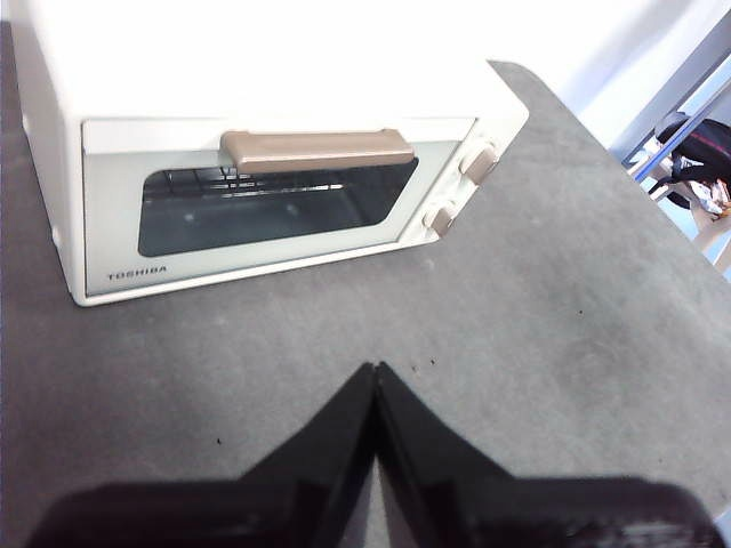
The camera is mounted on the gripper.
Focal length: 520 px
Determine whether the beige handle at pixel (257, 153) is narrower than 1 cm.
No

From the camera, how far is the beige handle at pixel (257, 153) (centimetres)? Leave out the unit.
31.1

